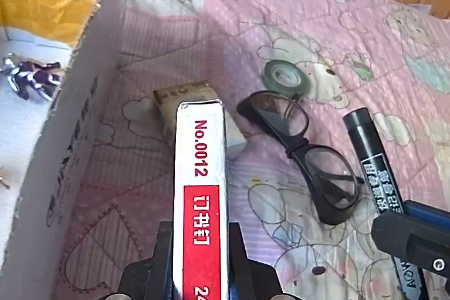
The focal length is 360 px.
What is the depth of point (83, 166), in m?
0.244
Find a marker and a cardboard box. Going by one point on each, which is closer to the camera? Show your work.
Marker: pixel (372, 157), depth ≈ 15.3 cm
Cardboard box: pixel (199, 215), depth ≈ 9.6 cm
Depths: 9.6 < 15.3
Closer: cardboard box
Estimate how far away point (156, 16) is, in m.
0.395
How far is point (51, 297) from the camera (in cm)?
20.3
